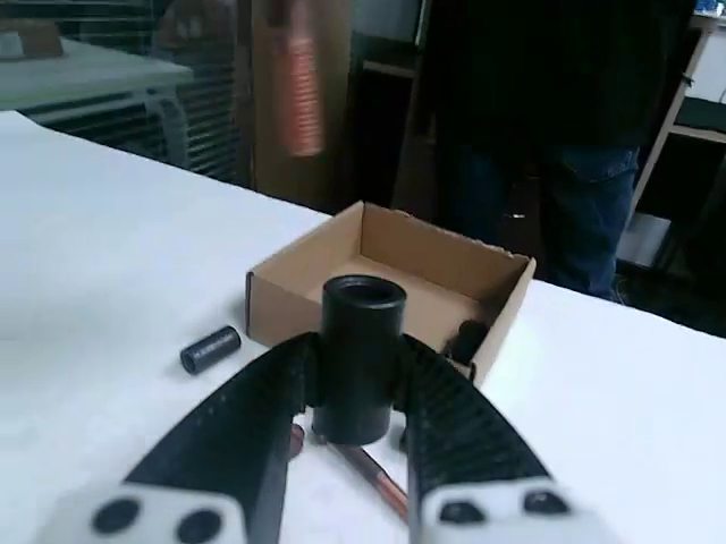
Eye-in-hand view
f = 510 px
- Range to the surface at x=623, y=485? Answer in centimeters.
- Somewhere near 27.9 cm.
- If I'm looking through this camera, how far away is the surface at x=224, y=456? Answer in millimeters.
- The surface at x=224, y=456 sits about 89 mm away.
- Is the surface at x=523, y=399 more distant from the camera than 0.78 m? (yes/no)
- No
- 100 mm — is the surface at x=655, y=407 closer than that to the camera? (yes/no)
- No
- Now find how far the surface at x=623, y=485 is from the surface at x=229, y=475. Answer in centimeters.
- Close to 26.5 cm.
